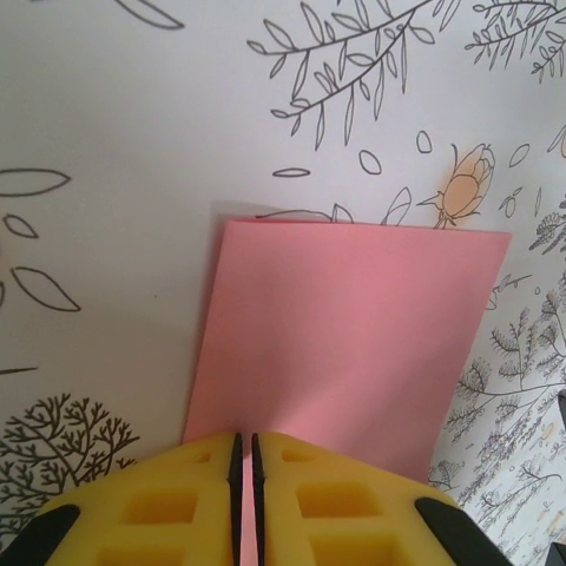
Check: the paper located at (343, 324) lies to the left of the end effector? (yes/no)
no
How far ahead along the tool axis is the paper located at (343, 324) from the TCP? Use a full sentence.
The fingertips would draw level with the paper located at (343, 324) after a forward move of 15 mm.
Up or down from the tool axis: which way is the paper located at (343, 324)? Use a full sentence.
In the gripper frame, the vertical direction toward the paper located at (343, 324) is up.
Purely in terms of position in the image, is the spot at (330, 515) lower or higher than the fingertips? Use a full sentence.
The spot at (330, 515) is lower in the image.
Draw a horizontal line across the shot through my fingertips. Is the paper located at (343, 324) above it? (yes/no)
Yes.
